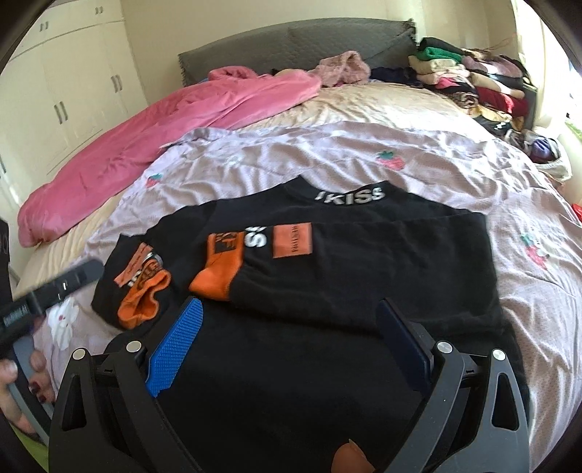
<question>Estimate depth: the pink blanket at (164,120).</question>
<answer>roughly 66.2cm</answer>
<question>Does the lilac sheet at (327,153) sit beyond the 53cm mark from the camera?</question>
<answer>no</answer>
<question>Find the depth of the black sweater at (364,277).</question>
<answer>roughly 20.8cm</answer>
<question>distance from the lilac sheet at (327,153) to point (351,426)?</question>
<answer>roughly 40.7cm</answer>
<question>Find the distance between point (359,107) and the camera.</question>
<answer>roughly 70.9cm</answer>
